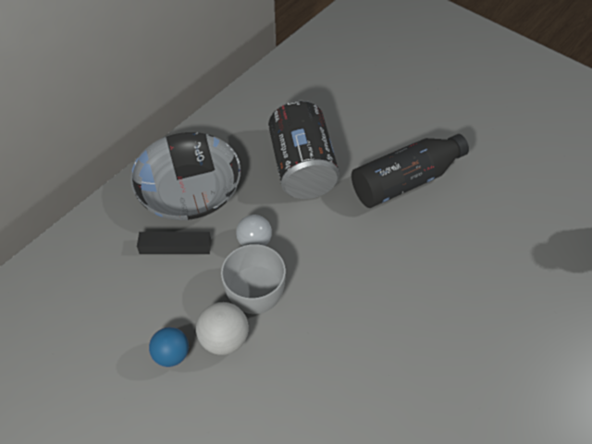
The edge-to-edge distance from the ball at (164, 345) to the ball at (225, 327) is 11 millimeters.
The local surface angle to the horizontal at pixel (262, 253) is 87 degrees.
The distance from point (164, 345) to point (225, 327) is 67 millimeters.
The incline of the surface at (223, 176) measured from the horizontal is 29 degrees.
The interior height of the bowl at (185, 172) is 29 millimeters.
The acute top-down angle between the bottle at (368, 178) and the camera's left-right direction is 28 degrees.
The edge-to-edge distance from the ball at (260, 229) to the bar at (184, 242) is 33 millimeters.
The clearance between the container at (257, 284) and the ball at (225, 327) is 7 millimeters.
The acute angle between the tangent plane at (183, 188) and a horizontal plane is 0 degrees.
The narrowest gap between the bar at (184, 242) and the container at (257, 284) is 41 millimeters.
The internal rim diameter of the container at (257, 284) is 69 millimeters.
